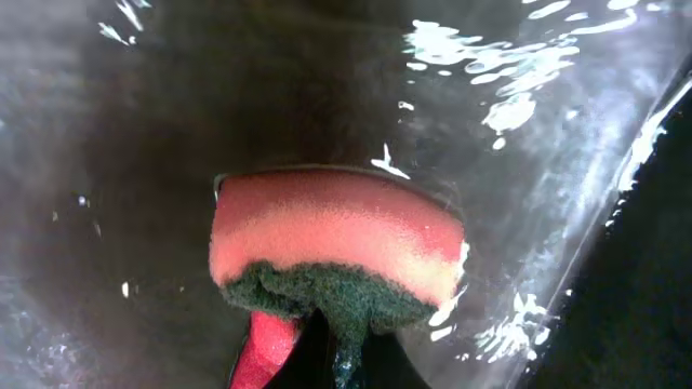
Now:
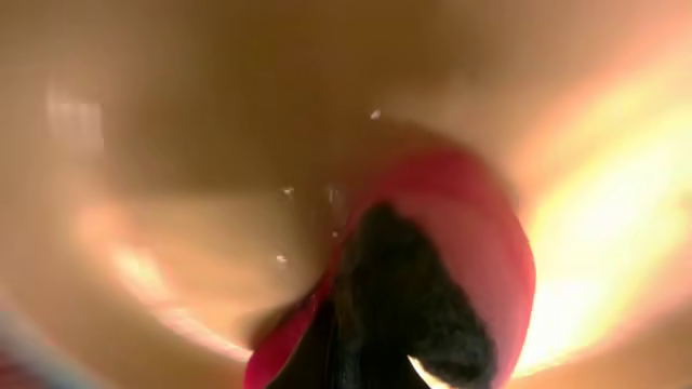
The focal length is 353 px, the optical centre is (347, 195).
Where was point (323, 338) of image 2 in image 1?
on the gripper
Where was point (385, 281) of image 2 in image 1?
out of view
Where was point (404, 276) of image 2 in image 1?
out of view
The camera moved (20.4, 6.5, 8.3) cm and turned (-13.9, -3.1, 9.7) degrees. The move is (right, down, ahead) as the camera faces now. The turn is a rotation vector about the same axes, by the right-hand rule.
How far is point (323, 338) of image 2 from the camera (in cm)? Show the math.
In image 1: it moves with the camera, so can't triangulate
Depth by eye ≈ 7.1 cm
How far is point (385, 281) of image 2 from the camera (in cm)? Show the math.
In image 1: out of view, so can't triangulate
Depth by eye ≈ 7.5 cm
